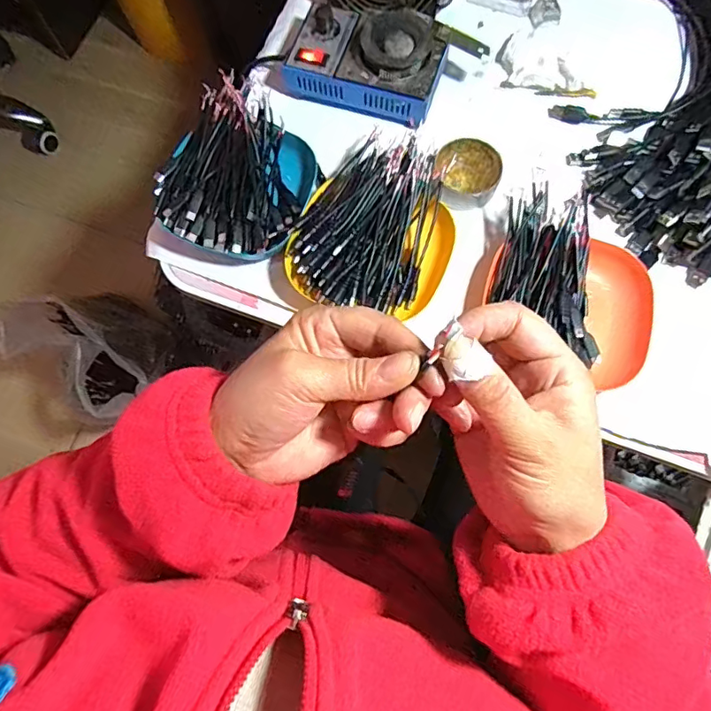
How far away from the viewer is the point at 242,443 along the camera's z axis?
9.83 inches

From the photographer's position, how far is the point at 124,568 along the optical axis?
0.906 ft

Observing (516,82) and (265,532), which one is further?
(516,82)

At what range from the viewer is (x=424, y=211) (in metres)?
0.47

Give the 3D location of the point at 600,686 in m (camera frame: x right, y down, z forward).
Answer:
(0.110, 0.149, 0.234)

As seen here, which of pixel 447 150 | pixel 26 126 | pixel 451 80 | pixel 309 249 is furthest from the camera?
pixel 26 126

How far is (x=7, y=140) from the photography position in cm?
115.1

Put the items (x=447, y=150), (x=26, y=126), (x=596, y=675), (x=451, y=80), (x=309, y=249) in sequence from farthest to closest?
1. (x=26, y=126)
2. (x=451, y=80)
3. (x=447, y=150)
4. (x=309, y=249)
5. (x=596, y=675)

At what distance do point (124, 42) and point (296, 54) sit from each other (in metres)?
1.02

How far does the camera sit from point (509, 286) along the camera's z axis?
0.45m

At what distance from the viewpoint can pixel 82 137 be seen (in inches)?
47.59

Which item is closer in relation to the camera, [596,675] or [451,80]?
[596,675]

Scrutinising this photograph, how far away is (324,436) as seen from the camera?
0.27m

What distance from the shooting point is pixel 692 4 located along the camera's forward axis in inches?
21.48

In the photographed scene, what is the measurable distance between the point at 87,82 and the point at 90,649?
140.4 centimetres

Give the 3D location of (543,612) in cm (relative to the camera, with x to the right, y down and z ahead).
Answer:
(8.7, 11.8, 23.9)

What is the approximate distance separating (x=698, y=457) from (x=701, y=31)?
0.44m

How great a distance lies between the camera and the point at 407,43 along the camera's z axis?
0.49m

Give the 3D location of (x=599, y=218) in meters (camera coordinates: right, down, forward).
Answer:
(0.235, -0.132, 0.497)

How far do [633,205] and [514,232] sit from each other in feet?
0.40

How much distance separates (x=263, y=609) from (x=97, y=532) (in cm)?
9.5

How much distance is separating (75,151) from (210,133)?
916 millimetres
